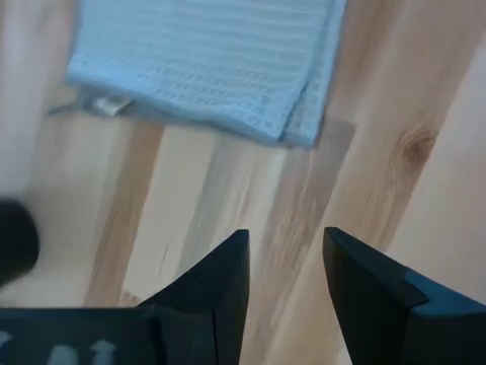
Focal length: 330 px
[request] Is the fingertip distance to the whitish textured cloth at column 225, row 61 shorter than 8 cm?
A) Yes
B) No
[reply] B) No
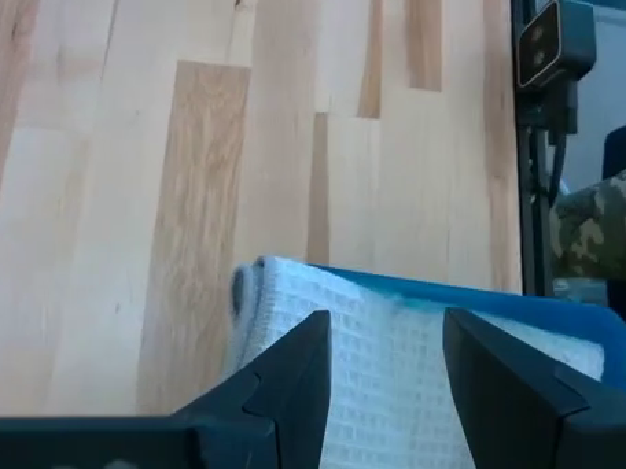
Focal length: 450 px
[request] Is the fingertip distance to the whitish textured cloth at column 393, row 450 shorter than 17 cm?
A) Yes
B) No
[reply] A) Yes
